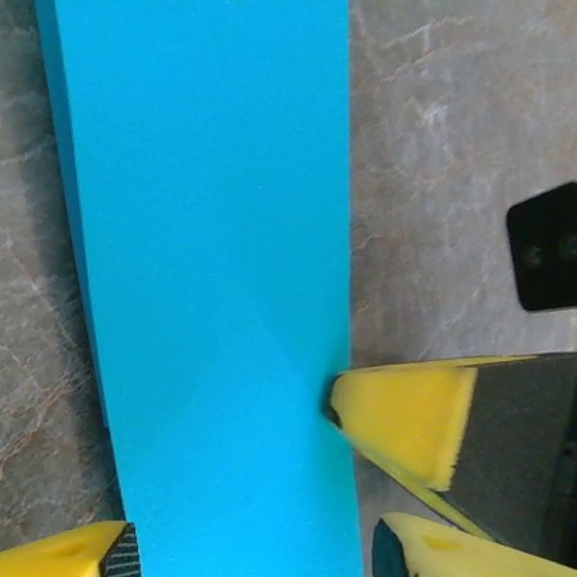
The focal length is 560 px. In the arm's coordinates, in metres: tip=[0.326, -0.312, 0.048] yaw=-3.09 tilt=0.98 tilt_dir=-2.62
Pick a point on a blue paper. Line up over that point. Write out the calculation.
Blue paper: at (202, 109)
Going straight down, the gripper lands at: (128, 505)
Error right in the picture ≈ 0.020 m
Error up in the picture ≈ 0.084 m
Picture right, in the arm's axes = (cos(yaw), sin(yaw)) = (cos(-3.09), sin(-3.09)) = (-0.999, -0.052)
Picture up, in the arm's axes = (-sin(yaw), cos(yaw)) = (0.052, -0.999)
Move = error right × picture right + error up × picture up = 0.020 × (-0.999, -0.052) + 0.084 × (0.052, -0.999) = (-0.016, -0.085) m
Goal = tip + move = (0.326, -0.312) + (-0.016, -0.085) = (0.310, -0.397) m
Length of the move = √((-0.016)² + (-0.085)²) = 0.086 m
Lined up before moving (within 0.02 m)? 0.086 ≥ 0.02, so no
